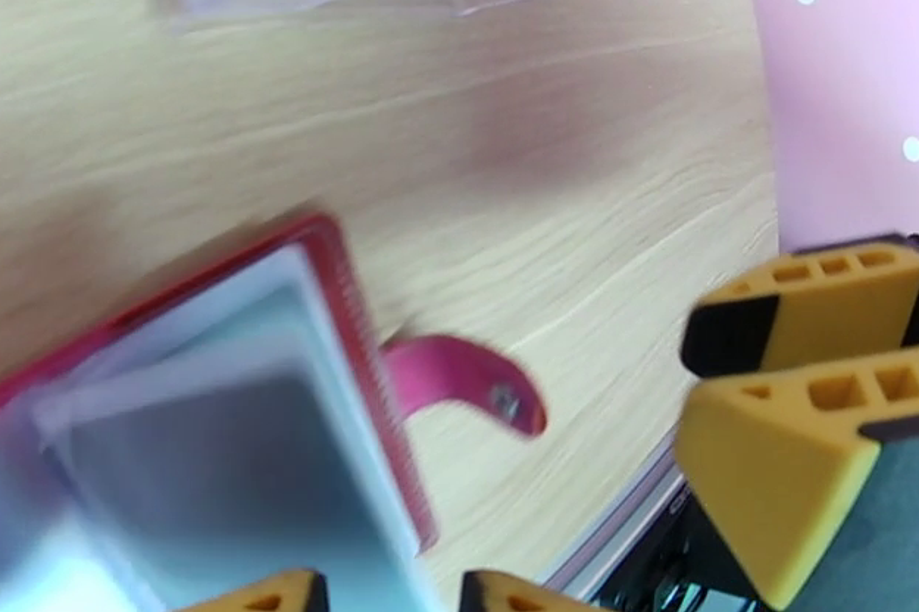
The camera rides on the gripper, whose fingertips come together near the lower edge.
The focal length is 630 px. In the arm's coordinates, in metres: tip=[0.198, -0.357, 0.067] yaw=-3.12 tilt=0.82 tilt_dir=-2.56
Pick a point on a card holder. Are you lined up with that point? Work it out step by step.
Card holder: at (212, 442)
Where the gripper would land if lowered straight down: (233, 496)
Gap right in the picture ≈ -0.004 m
Gap up in the picture ≈ 0.013 m
Picture right, in the arm's axes = (cos(yaw), sin(yaw)) = (cos(-3.12), sin(-3.12)) = (-1.000, -0.022)
Picture up, in the arm's axes = (-sin(yaw), cos(yaw)) = (0.022, -1.000)
Move = gap right · picture right + gap up · picture up = -0.004 · (-1.000, -0.022) + 0.013 · (0.022, -1.000) = (0.004, -0.013) m
New position = tip + move = (0.198, -0.357) + (0.004, -0.013) = (0.202, -0.370) m
Distance to move = √(0.004² + (-0.013)²) = 0.014 m
Lined up (within 0.02 m)? 0.014 < 0.02, so yes
